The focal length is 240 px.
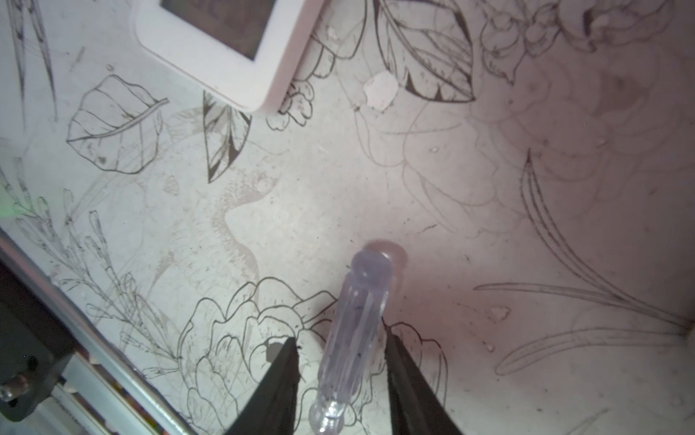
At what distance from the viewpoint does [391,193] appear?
9.2cm

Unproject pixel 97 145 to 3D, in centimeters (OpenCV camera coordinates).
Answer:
(-11.4, -2.9, 11.4)

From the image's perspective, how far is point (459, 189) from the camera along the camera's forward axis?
88 millimetres

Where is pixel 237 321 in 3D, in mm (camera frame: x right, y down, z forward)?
(-49, 48, 116)

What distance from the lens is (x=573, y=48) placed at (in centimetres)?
7.5

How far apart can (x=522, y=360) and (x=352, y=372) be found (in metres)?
0.065

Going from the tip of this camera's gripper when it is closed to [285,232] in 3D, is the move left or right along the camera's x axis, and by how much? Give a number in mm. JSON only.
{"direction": "left", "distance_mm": 23}

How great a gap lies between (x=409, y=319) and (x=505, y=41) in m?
0.097

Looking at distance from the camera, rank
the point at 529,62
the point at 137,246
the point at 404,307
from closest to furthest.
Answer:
the point at 529,62 → the point at 404,307 → the point at 137,246

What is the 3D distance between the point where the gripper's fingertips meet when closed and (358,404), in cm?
3.6

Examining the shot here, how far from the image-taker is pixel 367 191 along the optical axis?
9.4 cm

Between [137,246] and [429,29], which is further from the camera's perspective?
[137,246]

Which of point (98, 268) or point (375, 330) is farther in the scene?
point (98, 268)

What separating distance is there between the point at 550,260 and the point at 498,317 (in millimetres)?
26

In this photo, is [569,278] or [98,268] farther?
[98,268]

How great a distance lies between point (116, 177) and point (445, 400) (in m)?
0.175

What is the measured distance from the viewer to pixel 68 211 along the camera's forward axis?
12.4 centimetres

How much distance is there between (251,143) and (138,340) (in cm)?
11.9

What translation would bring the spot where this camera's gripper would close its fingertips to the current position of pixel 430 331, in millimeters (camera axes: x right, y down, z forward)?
(37, -6, 4)

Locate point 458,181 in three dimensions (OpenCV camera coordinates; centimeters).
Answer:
(4.2, -1.0, 8.7)

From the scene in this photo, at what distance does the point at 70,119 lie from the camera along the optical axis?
115 mm

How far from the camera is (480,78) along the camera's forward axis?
0.264ft

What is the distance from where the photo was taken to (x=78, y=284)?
132mm

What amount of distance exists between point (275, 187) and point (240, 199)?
1.7 cm

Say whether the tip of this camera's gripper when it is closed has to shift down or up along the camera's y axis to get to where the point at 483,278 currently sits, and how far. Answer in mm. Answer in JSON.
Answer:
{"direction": "up", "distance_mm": 27}

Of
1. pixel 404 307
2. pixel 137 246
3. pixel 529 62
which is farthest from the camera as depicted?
pixel 137 246

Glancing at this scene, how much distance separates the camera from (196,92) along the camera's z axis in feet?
0.330
